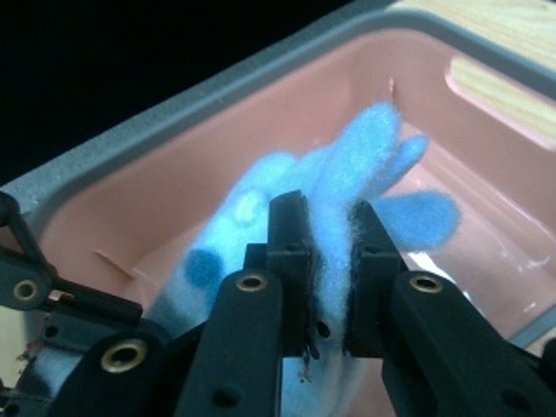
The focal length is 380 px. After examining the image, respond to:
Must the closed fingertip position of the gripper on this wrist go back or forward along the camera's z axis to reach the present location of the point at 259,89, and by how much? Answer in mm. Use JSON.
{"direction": "forward", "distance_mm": 124}

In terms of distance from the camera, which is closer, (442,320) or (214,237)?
(442,320)

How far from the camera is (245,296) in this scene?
0.219 feet

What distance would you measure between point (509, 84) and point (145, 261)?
258 mm

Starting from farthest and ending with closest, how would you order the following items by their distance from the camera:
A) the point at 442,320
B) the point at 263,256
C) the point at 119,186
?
the point at 119,186, the point at 263,256, the point at 442,320

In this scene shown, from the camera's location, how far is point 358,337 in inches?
3.09

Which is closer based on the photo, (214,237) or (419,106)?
(214,237)

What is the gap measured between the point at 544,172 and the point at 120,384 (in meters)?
0.232

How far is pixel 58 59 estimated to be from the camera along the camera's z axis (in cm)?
35.9

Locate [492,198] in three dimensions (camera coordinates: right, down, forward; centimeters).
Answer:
(13.7, -0.6, 24.0)

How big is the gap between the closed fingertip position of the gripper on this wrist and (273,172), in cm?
2.5

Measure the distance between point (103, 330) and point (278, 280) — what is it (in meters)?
0.056

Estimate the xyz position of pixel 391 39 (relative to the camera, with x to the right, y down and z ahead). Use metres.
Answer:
(0.074, -0.111, 0.245)

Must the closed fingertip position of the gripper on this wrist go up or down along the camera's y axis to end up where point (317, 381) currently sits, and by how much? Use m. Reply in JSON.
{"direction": "down", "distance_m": 0.031}

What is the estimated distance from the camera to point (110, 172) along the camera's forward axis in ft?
0.739

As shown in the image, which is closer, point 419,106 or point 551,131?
point 551,131

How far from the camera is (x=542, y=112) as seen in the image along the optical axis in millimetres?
201

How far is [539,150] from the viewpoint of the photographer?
0.661 feet

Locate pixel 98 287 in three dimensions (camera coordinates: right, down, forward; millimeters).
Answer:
(-117, 51, 245)

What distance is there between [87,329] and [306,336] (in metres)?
0.058

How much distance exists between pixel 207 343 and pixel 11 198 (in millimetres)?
69

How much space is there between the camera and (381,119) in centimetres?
10.5

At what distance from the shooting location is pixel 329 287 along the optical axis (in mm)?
80

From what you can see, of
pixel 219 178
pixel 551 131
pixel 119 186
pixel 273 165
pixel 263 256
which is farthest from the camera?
pixel 219 178

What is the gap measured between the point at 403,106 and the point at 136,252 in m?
0.222

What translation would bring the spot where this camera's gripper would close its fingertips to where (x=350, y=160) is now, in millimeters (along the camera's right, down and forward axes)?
(10, -19, -14)

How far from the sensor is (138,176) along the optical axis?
23.3 cm
